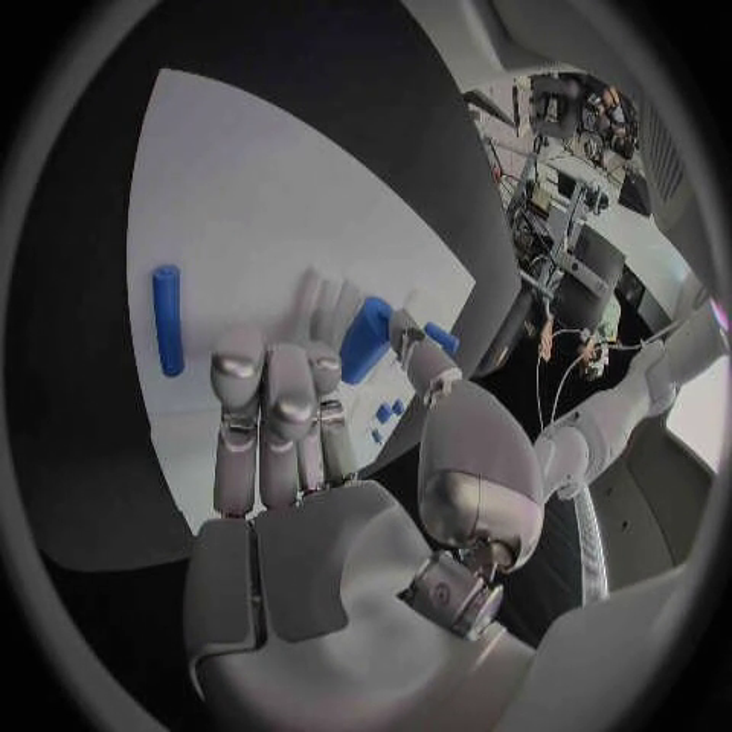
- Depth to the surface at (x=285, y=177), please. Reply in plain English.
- Looks like 0.088 metres.
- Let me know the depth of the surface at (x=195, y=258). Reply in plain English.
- Approximately 0.081 metres.
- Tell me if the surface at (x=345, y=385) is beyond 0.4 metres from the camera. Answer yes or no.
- no
